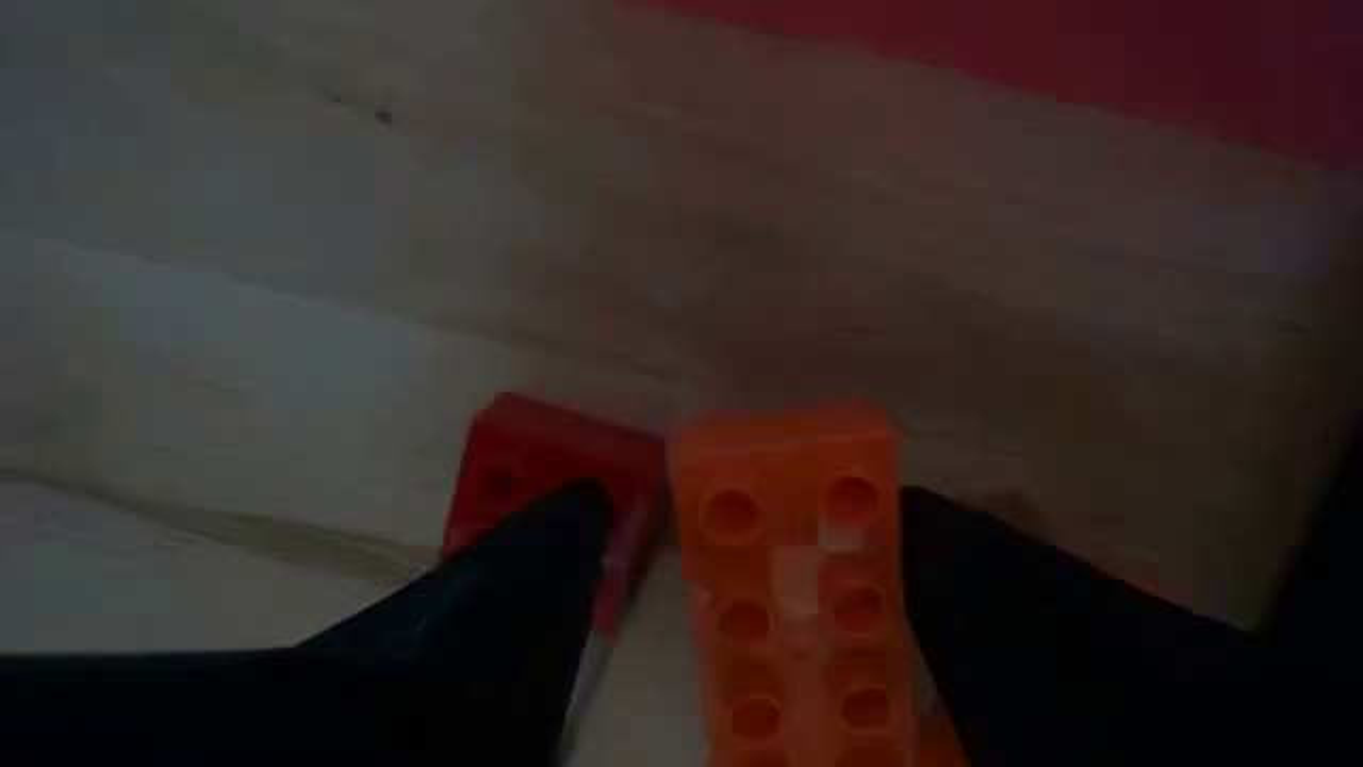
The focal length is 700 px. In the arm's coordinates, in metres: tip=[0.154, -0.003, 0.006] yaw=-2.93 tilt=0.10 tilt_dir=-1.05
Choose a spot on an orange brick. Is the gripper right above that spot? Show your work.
Orange brick: at (799, 576)
Going straight down, the gripper lands at: (756, 505)
Error right in the image ≈ 0.005 m
Error up in the image ≈ -0.004 m
Image right, in the arm's axes = (cos(yaw), sin(yaw)) = (cos(-2.93), sin(-2.93)) = (-0.978, -0.210)
Image up, in the arm's axes = (-sin(yaw), cos(yaw)) = (0.210, -0.978)
Move = error right × image right + error up × image up = 0.005 × (-0.978, -0.210) + (-0.004) × (0.210, -0.978) = (-0.006, 0.003) m
New position = tip + move = (0.154, -0.003) + (-0.006, 0.003) = (0.148, 0.000) m
Length of the move = √((-0.006)² + 0.003²) = 0.007 m
Lined up (within 0.02 m)? 0.007 < 0.02, so yes
